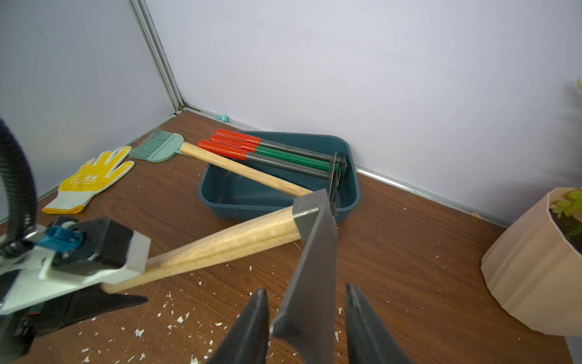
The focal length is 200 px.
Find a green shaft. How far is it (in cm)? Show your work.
Position in the image: (273, 153)
Edges: (255, 149), (329, 166)
Apparent span = sqrt((329 - 255)^2 + (166 - 149)^2) = 76 px
Physical span: about 20.2 cm
Distance from the camera = focal length * physical span / apparent span = 200 * 20.2 / 76 = 53.2 cm
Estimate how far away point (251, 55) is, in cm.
54.7
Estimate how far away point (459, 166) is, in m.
0.484
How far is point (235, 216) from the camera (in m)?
0.448
